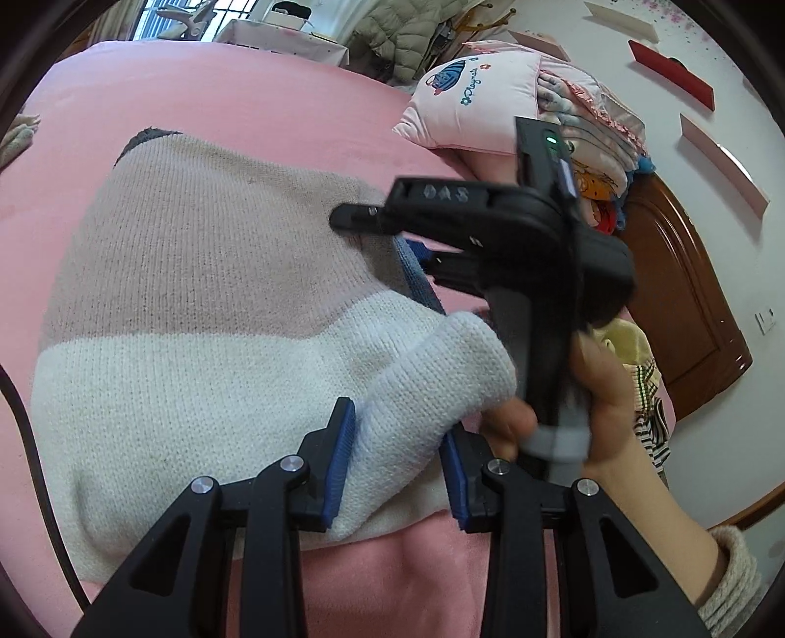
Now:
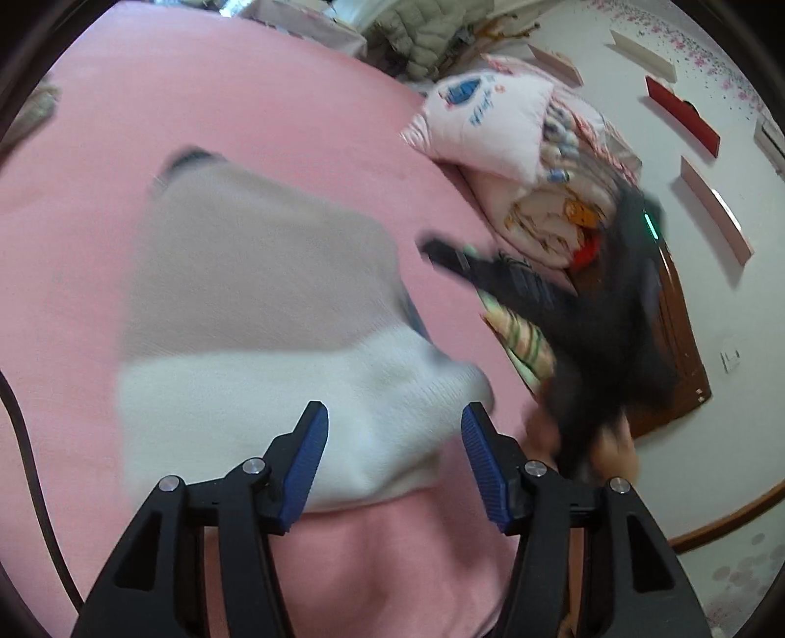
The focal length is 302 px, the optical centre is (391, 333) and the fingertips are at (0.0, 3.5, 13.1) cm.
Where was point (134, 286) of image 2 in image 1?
[71, 266]
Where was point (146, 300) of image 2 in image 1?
[80, 278]
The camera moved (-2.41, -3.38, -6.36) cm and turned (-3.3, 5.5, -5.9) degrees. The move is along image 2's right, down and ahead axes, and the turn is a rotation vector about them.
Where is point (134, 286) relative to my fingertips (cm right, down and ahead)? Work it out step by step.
In image 1: (71, 266)
Lens distortion: too large to triangulate
Estimated depth ~ 14.0 cm
Right of the camera ~ -16.5 cm
Down from the camera ~ -3.0 cm
Offset = (right, down, depth) - fingertips = (-16.5, -3.0, 14.0) - (0.0, 3.5, 13.1) = (-16.5, -6.5, 0.9) cm
If I closed now, would that point be between the fingertips? no
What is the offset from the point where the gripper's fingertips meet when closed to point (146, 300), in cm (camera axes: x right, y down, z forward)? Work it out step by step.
In image 1: (80, 278)
Lens distortion: too large to triangulate
Estimated depth ~ 14.4 cm
Right of the camera ~ -15.5 cm
Down from the camera ~ -2.1 cm
Offset = (right, down, depth) - fingertips = (-15.5, -2.1, 14.4) - (0.0, 3.5, 13.1) = (-15.5, -5.6, 1.3) cm
If I closed now, would that point be between the fingertips? no
